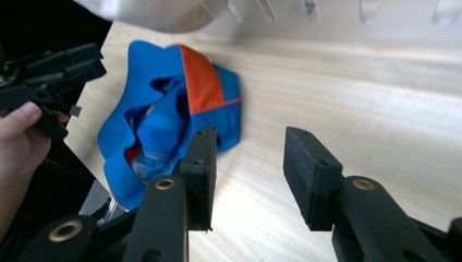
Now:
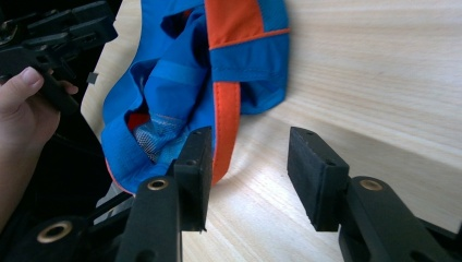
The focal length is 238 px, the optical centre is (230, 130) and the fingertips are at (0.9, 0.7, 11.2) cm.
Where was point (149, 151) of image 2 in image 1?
[143, 178]
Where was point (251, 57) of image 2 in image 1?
[216, 118]
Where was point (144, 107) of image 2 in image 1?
[137, 144]
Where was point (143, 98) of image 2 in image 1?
[136, 137]
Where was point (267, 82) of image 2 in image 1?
[227, 133]
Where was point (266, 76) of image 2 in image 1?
[226, 130]
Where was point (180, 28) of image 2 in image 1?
[164, 86]
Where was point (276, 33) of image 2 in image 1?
[232, 102]
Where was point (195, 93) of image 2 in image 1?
[177, 135]
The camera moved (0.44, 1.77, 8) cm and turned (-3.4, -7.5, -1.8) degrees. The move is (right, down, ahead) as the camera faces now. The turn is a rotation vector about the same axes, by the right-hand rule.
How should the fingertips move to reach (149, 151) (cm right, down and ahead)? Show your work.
Same point in image 1: (143, 178)
Lens distortion: small
Corrected for the turn = (143, 178) rotated by (3.4, 7.5, 1.8) degrees = (176, 160)
Shift in x = 176 - 149 = 27 px
Pixels from centre = 176 - 230 = -54 px
Depth = (focal length * move right - pixels from centre * move ahead) / shift = (238 * 0.44 - (-54) * 8) / 27 = (104.72 - (-432)) / 27 = 536.72 / 27 = 19.9 cm
Right of the camera = (x - centre x) * depth / focal length = (149 - 230) * 19.9 / 238 = -6.8 cm
Down from the camera = (y - centre y) * depth / focal length = (151 - 130) * 19.9 / 238 = 1.8 cm
From the fingertips = (right, down, depth) - fingertips = (-6.8, 1.8, 19.9) - (0.9, 0.7, 11.2) = (-7.7, 1.1, 8.7) cm
Would the fingertips close on that exact spot? no
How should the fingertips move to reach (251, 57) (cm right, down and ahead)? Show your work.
Same point in image 1: (216, 118)
Lens distortion: small
Corrected for the turn = (216, 118) rotated by (3.4, 7.5, 1.8) degrees = (248, 104)
Shift in y = 104 - 57 = 47 px
Pixels from centre = 104 - 130 = -26 px
Depth = (focal length * move down - pixels from centre * move ahead) / shift = (238 * 1.77 - (-26) * 8) / 47 = (421.26 - (-208)) / 47 = 629.26 / 47 = 13.4 cm
Right of the camera = (x - centre x) * depth / focal length = (251 - 230) * 13.4 / 238 = 1.2 cm
Down from the camera = (y - centre y) * depth / focal length = (57 - 130) * 13.4 / 238 = -4.1 cm
From the fingertips = (right, down, depth) - fingertips = (1.2, -4.1, 13.4) - (0.9, 0.7, 11.2) = (0.3, -4.8, 2.2) cm
Would the fingertips close on that exact spot? no
